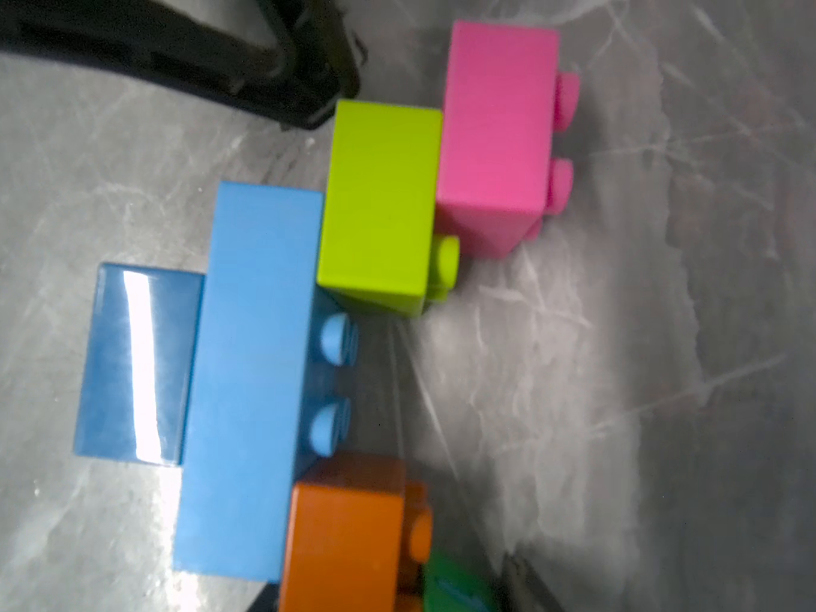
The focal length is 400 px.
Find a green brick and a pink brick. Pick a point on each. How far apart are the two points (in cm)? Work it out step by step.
Green brick: at (381, 215), depth ≈ 7.2 cm
Pink brick: at (509, 99), depth ≈ 7.2 cm
Gap across the image ≈ 3.0 cm
Depth gap = 7.2 - 7.2 = 0.0 cm
Straight-line distance = sqrt(gap across the image^2 + depth gap^2) = sqrt(3.0^2 + 0.0^2) = 3.0 cm
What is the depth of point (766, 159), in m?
0.102
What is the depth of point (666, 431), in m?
0.099
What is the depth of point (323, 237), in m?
0.072
